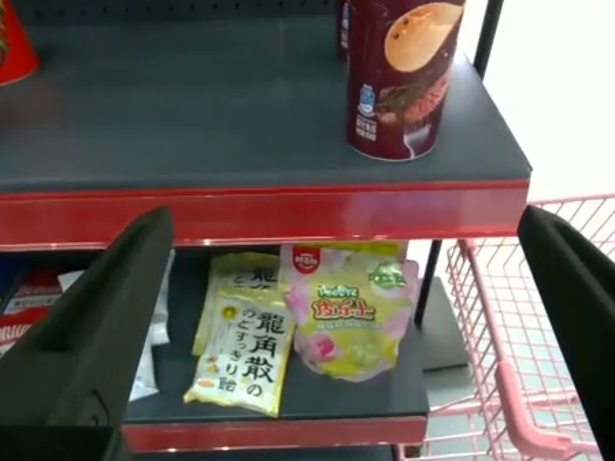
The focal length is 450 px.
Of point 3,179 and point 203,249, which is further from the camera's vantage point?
point 203,249

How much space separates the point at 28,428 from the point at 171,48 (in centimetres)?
46.7

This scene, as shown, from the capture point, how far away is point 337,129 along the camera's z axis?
34.0 cm

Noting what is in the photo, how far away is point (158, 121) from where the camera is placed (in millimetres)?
357

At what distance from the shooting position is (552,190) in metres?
1.768

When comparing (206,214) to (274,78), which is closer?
(206,214)

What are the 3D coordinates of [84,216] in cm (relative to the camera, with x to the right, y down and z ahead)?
(-15.3, -0.9, 30.5)

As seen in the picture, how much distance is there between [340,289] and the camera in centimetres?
55.9

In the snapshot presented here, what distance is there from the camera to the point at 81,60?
44.9 centimetres

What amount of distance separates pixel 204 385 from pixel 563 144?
1959mm

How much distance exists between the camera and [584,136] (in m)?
2.015

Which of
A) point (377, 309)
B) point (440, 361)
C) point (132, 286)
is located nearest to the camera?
point (132, 286)

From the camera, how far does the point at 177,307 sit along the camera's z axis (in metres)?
0.726

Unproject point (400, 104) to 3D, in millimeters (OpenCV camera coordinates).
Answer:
(57, -78, 278)

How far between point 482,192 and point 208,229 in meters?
0.187

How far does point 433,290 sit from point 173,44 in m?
1.032

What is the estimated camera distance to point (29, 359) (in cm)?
7.3
